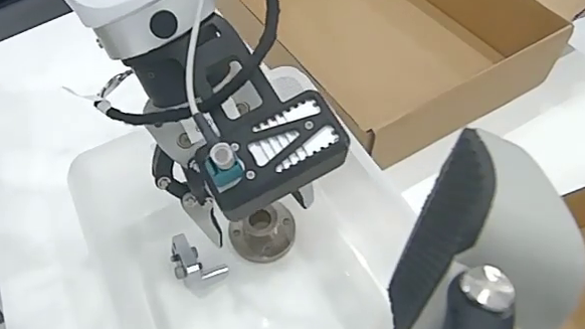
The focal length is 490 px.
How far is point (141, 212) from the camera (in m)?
0.421
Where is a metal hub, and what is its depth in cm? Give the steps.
Pixel: (263, 237)
Opposite edges: (235, 250), (294, 221)
Size in pixels = sqrt((294 - 235)^2 + (250 - 221)^2) = 66 px
True size ≈ 5.2 cm
Depth = focal length * true size / size in pixels = 490 * 5.2 / 66 = 38.6 cm
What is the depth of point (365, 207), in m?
0.393
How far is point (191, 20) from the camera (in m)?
0.264
